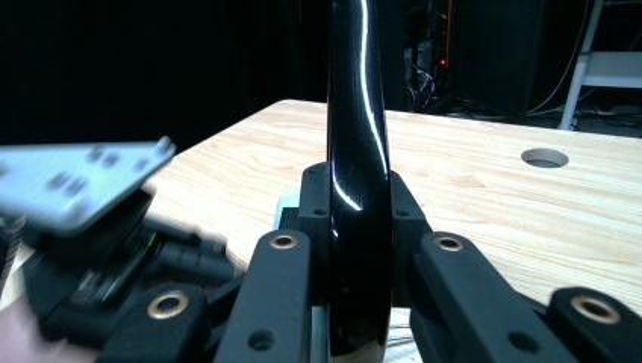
Query: The spot at (565, 203) or the spot at (299, 103): which one is nearer the camera?
Result: the spot at (565, 203)
Query: If I'm looking through this camera, how far away is the spot at (438, 141)?
Result: 486 mm
Query: Order the spot at (562, 62) and the spot at (82, 180) by distance to the camera: which is closest?
Result: the spot at (82, 180)
Query: Say the depth of the spot at (620, 112).
Result: 1647 mm
Query: For this image, determine the depth of the spot at (606, 235).
Result: 294 mm
